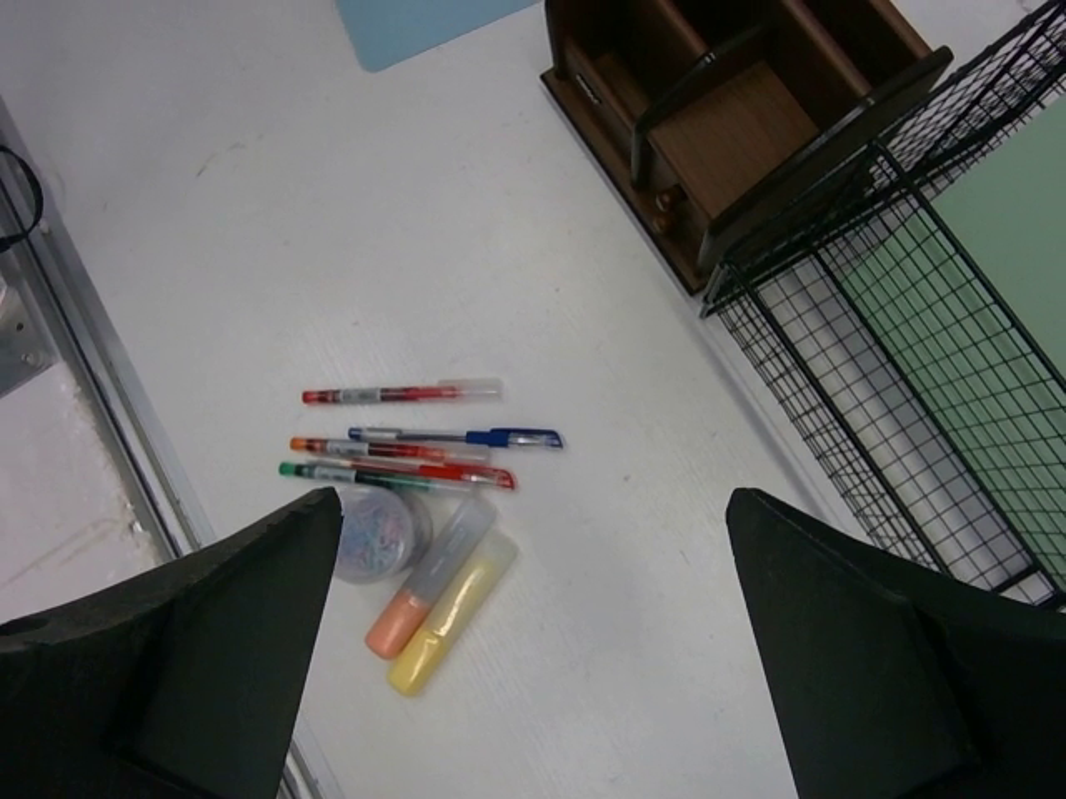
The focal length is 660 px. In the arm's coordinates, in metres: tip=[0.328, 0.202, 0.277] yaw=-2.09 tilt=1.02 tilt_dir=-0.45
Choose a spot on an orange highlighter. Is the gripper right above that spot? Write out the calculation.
Orange highlighter: pixel (463, 531)
Spot straight below the gripper: (583, 514)
Error right in the picture: about -0.079 m
Error up in the picture: about -0.011 m
Picture right, in the arm's axes = (cos(yaw), sin(yaw)) = (cos(-2.09), sin(-2.09)) = (-0.496, -0.868)
Picture up, in the arm's axes = (-sin(yaw), cos(yaw)) = (0.868, -0.496)
Move = error right * picture right + error up * picture up = -0.079 * (-0.496, -0.868) + (-0.011) * (0.868, -0.496) = (0.030, 0.074) m
Goal = tip + move = (0.328, 0.202) + (0.030, 0.074) = (0.358, 0.276) m
Distance to move = sqrt(0.030^2 + 0.074^2) = 0.080 m
Lined up (within 0.02 m)? 0.080 >= 0.02, so no
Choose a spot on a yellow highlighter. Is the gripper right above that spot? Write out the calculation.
Yellow highlighter: pixel (493, 556)
Spot straight below the gripper: (583, 514)
Error right in the picture: about -0.059 m
Error up in the picture: about -0.027 m
Picture right, in the arm's axes = (cos(yaw), sin(yaw)) = (cos(-2.09), sin(-2.09)) = (-0.496, -0.868)
Picture up, in the arm's axes = (-sin(yaw), cos(yaw)) = (0.868, -0.496)
Move = error right * picture right + error up * picture up = -0.059 * (-0.496, -0.868) + (-0.027) * (0.868, -0.496) = (0.006, 0.065) m
Goal = tip + move = (0.328, 0.202) + (0.006, 0.065) = (0.334, 0.267) m
Distance to move = sqrt(0.006^2 + 0.065^2) = 0.065 m
Lined up (within 0.02 m)? 0.065 >= 0.02, so no
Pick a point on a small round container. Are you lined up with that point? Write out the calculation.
Small round container: pixel (387, 531)
Spot straight below the gripper: (583, 514)
Error right in the picture: about -0.118 m
Error up in the picture: about -0.010 m
Picture right, in the arm's axes = (cos(yaw), sin(yaw)) = (cos(-2.09), sin(-2.09)) = (-0.496, -0.868)
Picture up, in the arm's axes = (-sin(yaw), cos(yaw)) = (0.868, -0.496)
Move = error right * picture right + error up * picture up = -0.118 * (-0.496, -0.868) + (-0.010) * (0.868, -0.496) = (0.050, 0.107) m
Goal = tip + move = (0.328, 0.202) + (0.050, 0.107) = (0.378, 0.309) m
Distance to move = sqrt(0.050^2 + 0.107^2) = 0.118 m
Lined up (within 0.02 m)? 0.118 >= 0.02, so no
